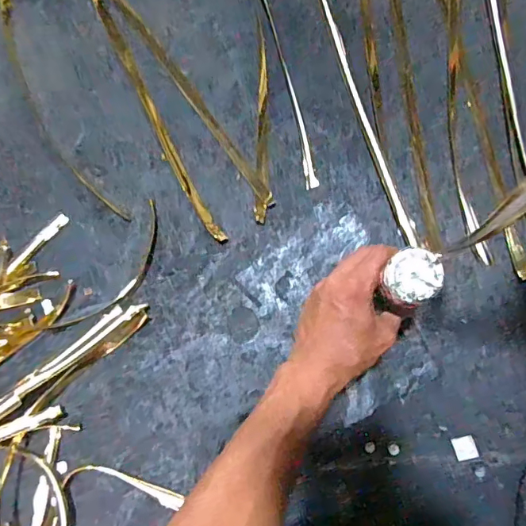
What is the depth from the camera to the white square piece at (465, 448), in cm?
52.1
